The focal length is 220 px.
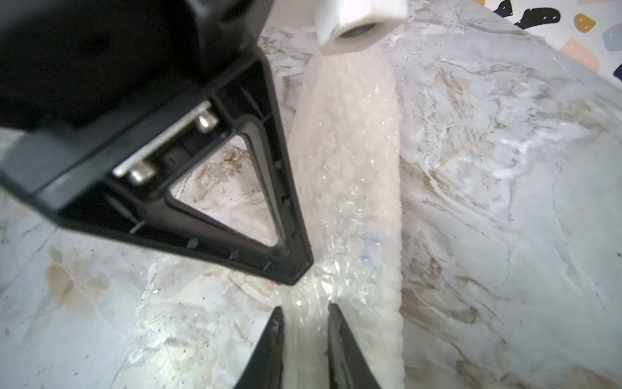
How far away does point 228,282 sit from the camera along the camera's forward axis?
0.160 metres

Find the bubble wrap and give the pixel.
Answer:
[346, 175]

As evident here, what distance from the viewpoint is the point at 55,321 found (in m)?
0.146

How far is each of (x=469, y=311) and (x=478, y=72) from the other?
273 millimetres

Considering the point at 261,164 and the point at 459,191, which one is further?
the point at 459,191

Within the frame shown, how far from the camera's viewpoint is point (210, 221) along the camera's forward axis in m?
0.069

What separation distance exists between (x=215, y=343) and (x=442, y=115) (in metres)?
0.290

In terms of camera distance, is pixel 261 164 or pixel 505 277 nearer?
pixel 261 164

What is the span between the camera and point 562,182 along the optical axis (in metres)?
0.208

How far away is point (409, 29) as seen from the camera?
313 millimetres

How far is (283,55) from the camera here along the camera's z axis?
278 millimetres

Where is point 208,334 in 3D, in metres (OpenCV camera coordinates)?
(-0.066, 0.088, 0.146)

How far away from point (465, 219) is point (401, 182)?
0.060m

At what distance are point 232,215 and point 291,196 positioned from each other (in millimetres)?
117

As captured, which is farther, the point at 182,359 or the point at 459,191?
the point at 459,191

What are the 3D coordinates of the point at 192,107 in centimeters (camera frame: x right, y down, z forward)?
(-2.7, -1.9, 5.1)

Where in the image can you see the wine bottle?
(367, 247)

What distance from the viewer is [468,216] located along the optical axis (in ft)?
0.621

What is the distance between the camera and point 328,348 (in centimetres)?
9.7
